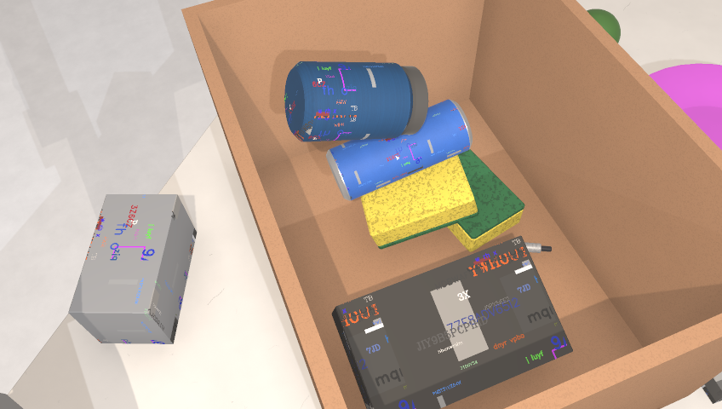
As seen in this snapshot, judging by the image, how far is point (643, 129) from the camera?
44.7 cm

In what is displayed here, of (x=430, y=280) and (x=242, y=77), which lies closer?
(x=430, y=280)

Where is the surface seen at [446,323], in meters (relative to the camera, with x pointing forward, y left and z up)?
(0.482, -0.069, -0.095)

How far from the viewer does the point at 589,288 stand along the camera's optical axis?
0.581m

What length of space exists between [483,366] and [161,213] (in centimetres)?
32.2

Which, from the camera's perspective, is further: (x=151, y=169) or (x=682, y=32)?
(x=151, y=169)

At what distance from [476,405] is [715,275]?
0.218m

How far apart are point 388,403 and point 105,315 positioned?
0.254 meters

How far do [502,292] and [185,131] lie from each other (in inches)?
51.66

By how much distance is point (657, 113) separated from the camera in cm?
42.7

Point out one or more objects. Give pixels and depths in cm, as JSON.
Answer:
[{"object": "box", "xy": [451, 330], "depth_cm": 48.1}, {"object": "sponge", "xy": [419, 204], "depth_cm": 58.3}]

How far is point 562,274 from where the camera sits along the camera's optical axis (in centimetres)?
59.0

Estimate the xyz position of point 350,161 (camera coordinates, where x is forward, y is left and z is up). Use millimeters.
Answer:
(551, 10, 39)

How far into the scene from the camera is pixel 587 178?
1.773 feet

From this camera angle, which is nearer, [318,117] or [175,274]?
[318,117]

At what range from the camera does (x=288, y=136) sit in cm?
65.7

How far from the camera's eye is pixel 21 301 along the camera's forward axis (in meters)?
1.363

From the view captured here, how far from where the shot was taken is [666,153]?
0.432 m
